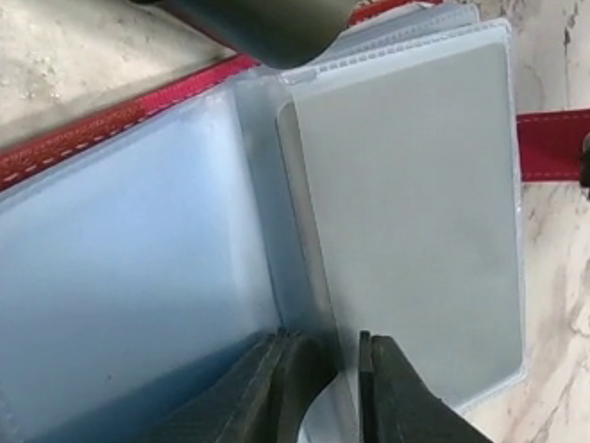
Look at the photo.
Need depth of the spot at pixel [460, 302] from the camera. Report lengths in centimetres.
15.9 centimetres.
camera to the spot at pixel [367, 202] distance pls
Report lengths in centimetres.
14.0 centimetres.
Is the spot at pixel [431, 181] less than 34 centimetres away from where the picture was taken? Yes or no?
Yes.
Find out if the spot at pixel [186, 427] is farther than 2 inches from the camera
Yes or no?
Yes.
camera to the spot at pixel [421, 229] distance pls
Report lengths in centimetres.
14.8 centimetres.
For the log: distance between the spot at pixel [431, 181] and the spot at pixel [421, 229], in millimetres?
11 millimetres.
